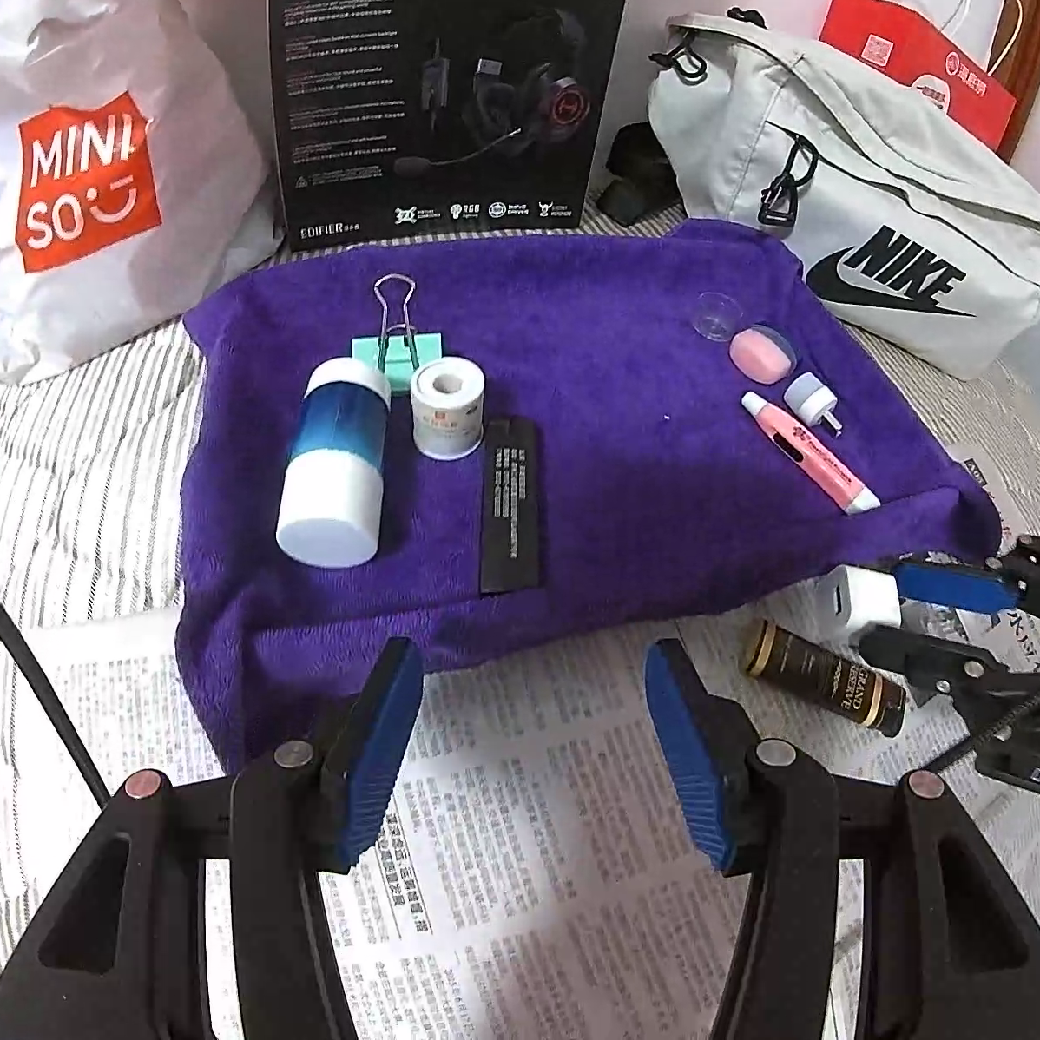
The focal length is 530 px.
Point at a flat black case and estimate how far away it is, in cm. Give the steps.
Pixel: (511, 504)
Endpoints: (483, 505), (538, 505)
Size in the image = 538 - 483 = 55 px
True size ≈ 2.0 cm
Distance = focal length · true size / size in the image = 530 · 2.0 / 55 = 19.3 cm
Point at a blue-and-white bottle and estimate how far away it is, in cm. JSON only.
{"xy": [335, 463], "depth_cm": 16.9}
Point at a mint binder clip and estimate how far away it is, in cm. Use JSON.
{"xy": [397, 340], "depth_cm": 22.6}
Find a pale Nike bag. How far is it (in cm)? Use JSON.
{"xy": [873, 206], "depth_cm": 25.4}
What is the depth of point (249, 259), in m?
0.281
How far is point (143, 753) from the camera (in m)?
0.137
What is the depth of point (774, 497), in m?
0.226
